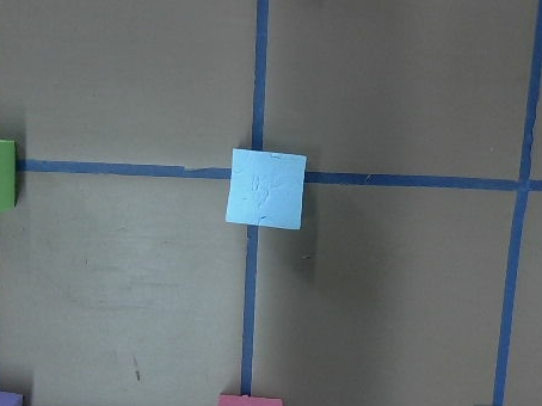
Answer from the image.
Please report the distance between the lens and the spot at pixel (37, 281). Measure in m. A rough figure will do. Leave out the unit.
0.50

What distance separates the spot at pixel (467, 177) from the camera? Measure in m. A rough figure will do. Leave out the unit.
0.50

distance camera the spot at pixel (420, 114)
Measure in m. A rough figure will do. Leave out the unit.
0.49

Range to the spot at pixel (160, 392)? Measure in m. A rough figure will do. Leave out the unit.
0.51

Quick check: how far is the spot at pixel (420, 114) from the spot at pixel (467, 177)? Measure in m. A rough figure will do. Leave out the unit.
0.07

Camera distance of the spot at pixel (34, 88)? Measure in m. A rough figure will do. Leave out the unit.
0.48

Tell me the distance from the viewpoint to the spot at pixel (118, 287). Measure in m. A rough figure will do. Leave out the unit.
0.50

